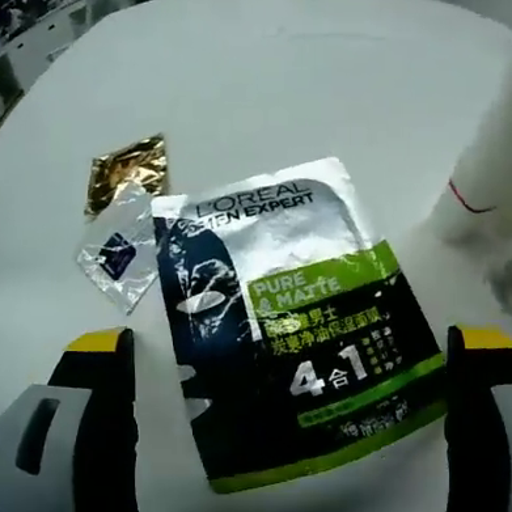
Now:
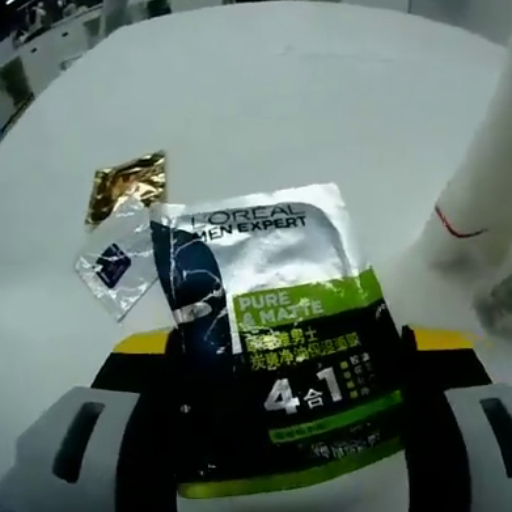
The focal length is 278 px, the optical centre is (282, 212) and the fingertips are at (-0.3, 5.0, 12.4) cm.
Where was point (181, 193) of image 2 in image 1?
[183, 177]
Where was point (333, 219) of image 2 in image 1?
[340, 193]
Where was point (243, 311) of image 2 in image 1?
[259, 297]
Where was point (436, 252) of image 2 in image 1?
[449, 227]
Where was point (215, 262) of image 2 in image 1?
[225, 249]
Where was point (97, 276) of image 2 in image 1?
[101, 269]
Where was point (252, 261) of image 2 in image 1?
[262, 244]
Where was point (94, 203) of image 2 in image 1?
[93, 192]
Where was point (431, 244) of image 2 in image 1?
[444, 219]
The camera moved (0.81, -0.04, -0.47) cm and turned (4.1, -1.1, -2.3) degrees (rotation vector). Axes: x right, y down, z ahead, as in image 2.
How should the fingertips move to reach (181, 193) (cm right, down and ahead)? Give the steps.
Same point in image 1: (183, 177)
Lens distortion: small
Without the rotation = (183, 177) rotated by (-4.1, 1.1, 2.3) degrees = (191, 193)
Shift in x = 191 - 181 = 10 px
Pixels from centre = 191 - 282 = -91 px
Depth = (focal length * move right - pixels from centre * move ahead) / shift = (278 * 0.81 - (-91) * (-0.47)) / 10 = (225.18 - 42.77) / 10 = 182.41 / 10 = 18.2 cm
Right of the camera: about -6.9 cm
Down from the camera: about -1.3 cm
From the fingertips = (right, down, depth) - fingertips = (-6.9, -1.3, 18.2) - (-0.3, 5.0, 12.4) = (-6.6, -6.3, 5.8) cm
Is that point where the fingertips would close? no
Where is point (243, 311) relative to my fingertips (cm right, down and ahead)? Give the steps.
Same point in image 1: (259, 297)
Lens distortion: small
Without the rotation = (259, 297) rotated by (-4.1, 1.1, 2.3) degrees = (260, 318)
Shift in x = 260 - 243 = 17 px
Pixels from centre = 260 - 282 = -22 px
Depth = (focal length * move right - pixels from centre * move ahead) / shift = (278 * 0.81 - (-22) * (-0.47)) / 17 = (225.18 - 10.34) / 17 = 214.84 / 17 = 12.6 cm
Right of the camera: about -1.8 cm
Down from the camera: about 4.8 cm
From the fingertips = (right, down, depth) - fingertips = (-1.8, 4.8, 12.6) - (-0.3, 5.0, 12.4) = (-1.5, -0.2, 0.2) cm
Is that point where the fingertips would close? yes
